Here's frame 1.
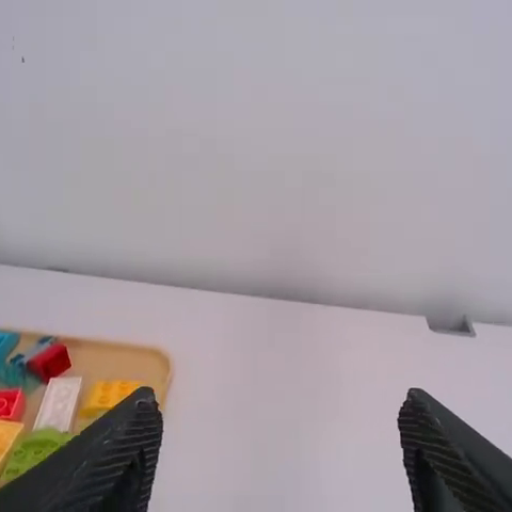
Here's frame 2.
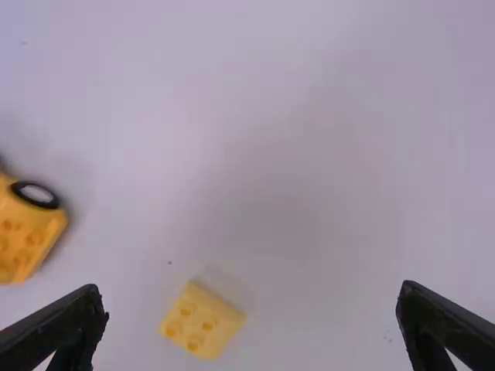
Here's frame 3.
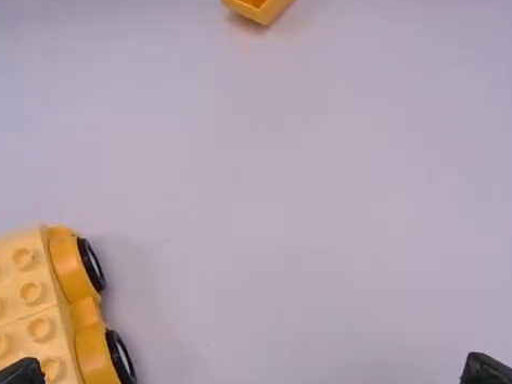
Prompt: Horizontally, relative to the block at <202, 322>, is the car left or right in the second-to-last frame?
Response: left

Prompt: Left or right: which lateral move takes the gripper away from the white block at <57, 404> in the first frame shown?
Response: right

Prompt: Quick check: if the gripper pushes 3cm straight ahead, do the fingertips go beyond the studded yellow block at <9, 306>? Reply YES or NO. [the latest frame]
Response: NO

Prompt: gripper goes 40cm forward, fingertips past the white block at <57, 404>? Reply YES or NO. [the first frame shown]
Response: YES

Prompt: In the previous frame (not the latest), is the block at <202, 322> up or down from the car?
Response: down

